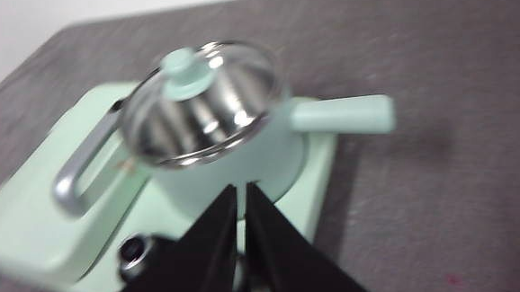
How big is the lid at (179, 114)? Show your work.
Physical size ≈ 14.9 cm
Edge pixels: (129, 146), (271, 56)
Size in the image = √((271 - 129)² + (146 - 56)²) = 168 px
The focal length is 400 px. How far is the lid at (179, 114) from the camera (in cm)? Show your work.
Distance from the camera = focal length · physical size / size in the image = 400 · 14.9 / 168 = 35.5 cm
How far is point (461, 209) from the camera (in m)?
0.353
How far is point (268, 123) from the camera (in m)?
0.322
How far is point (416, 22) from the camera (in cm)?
56.4
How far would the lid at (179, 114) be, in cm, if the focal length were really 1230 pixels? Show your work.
Distance from the camera = focal length · physical size / size in the image = 1230 · 14.9 / 168 = 109.1 cm
